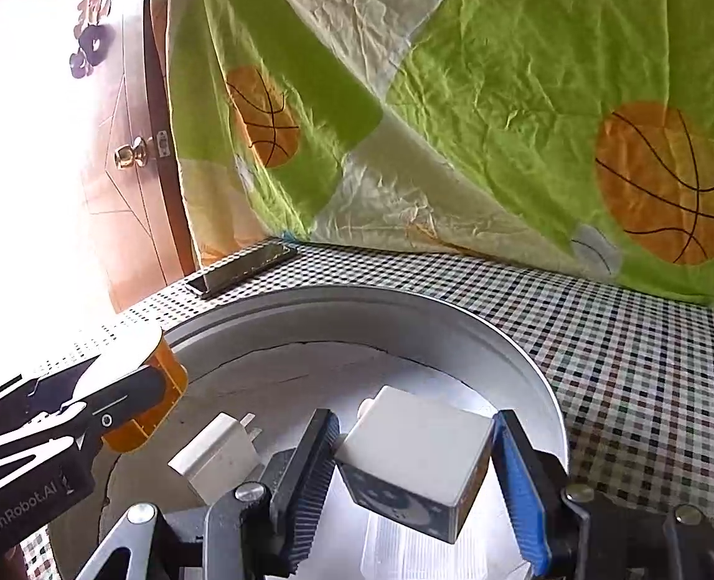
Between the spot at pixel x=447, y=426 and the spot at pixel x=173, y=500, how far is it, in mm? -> 187 mm
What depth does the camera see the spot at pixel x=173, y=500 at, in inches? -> 7.4 in
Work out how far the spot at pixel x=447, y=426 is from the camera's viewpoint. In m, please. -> 0.099 m
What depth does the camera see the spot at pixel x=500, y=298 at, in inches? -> 14.3 in
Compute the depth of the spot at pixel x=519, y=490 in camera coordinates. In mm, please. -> 75 mm
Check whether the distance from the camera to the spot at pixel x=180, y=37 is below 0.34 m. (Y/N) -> N
